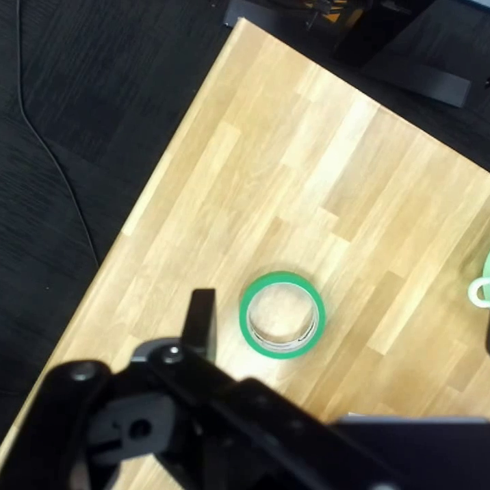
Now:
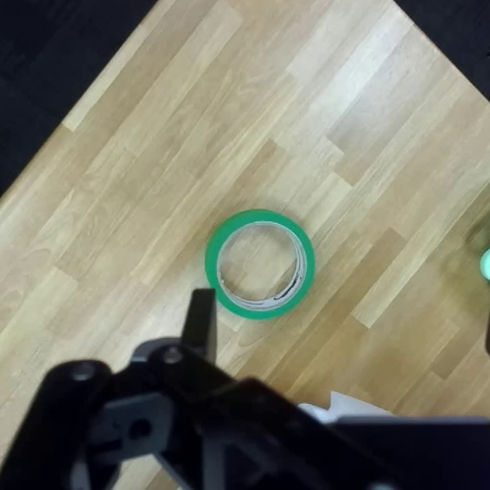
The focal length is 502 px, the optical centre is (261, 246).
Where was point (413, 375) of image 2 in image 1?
[432, 390]
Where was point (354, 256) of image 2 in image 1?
[362, 298]
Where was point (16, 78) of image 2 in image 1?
[98, 159]
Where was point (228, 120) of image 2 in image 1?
[241, 207]
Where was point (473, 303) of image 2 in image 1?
[477, 323]
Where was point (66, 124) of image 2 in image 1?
[124, 231]
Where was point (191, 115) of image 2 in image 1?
[212, 209]
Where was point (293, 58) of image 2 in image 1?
[285, 152]
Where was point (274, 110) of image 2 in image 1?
[276, 194]
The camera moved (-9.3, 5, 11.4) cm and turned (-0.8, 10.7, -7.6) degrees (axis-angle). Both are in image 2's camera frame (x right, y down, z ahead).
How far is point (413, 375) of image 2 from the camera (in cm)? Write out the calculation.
Same point in image 1: (432, 390)
Lens distortion: small
Without the rotation = (432, 390) rotated by (0.8, -10.7, 7.6) degrees = (314, 391)
Disparity in x = 314 - 413 = -99 px
Pixels from centre = 314 - 261 = 53 px
Depth = (focal length * move right - pixels from centre * move ahead) / disparity = (502 * (-9.3) - 53 * 11.4) / (-99) = (-4668.6 - 604.2) / (-99) = -5272.8 / (-99) = 53.3 cm
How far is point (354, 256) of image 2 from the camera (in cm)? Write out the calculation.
Same point in image 1: (362, 298)
Lens distortion: small
Without the rotation = (362, 298) rotated by (0.8, -10.7, 7.6) degrees = (260, 297)
Disparity in x = 260 - 354 = -94 px
Pixels from centre = 260 - 261 = -1 px
Depth = (focal length * move right - pixels from centre * move ahead) / disparity = (502 * (-9.3) - (-1) * 11.4) / (-94) = (-4668.6 - (-11.4)) / (-94) = -4657.2 / (-94) = 49.5 cm
